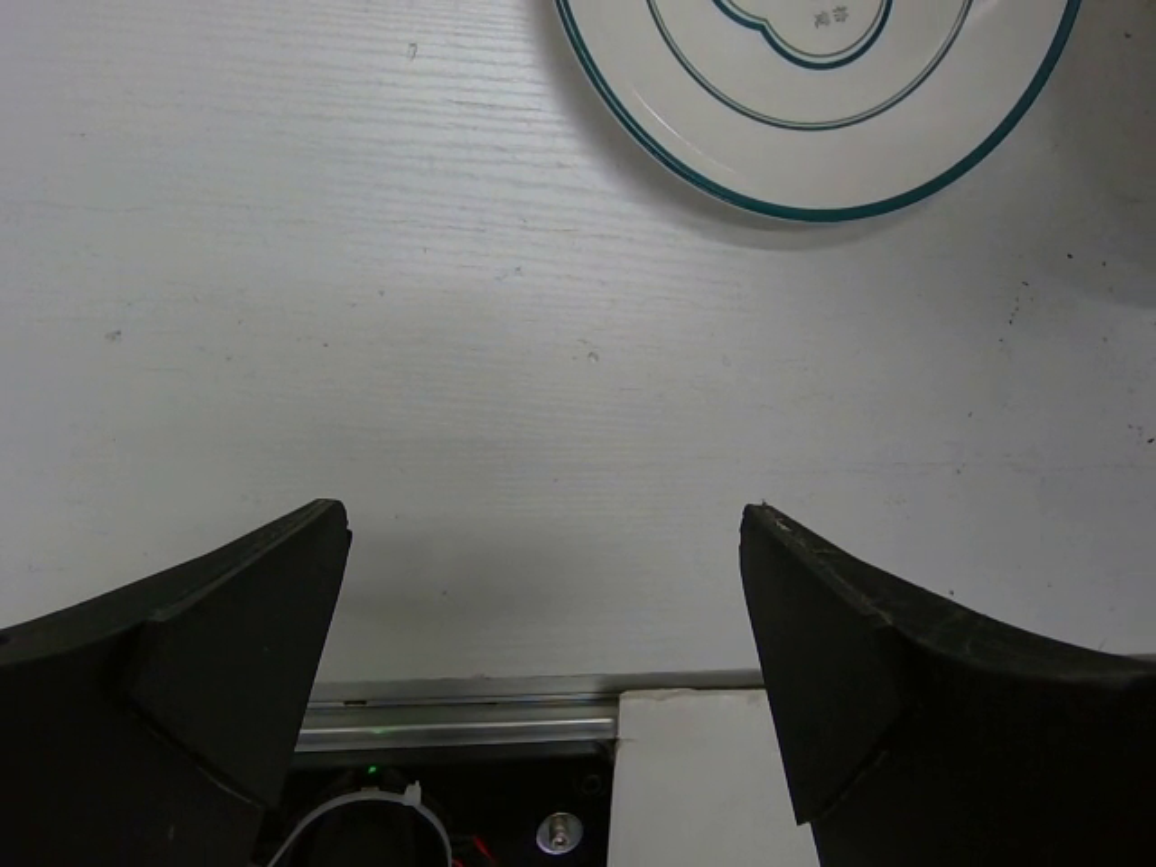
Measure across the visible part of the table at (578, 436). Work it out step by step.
Physical size ≈ 23.2 cm
Edge pixels: (578, 69), (578, 671)
Size in pixels = 671 - 69 = 602 px
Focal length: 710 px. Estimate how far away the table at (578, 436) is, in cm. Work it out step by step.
Distance from the camera = focal length · physical size / size in pixels = 710 · 23.2 / 602 = 27.4 cm
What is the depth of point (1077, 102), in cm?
28.2
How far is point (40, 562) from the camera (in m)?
0.255
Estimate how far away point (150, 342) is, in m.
0.246
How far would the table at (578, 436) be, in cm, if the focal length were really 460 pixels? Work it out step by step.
Distance from the camera = focal length · physical size / size in pixels = 460 · 23.2 / 602 = 17.7 cm
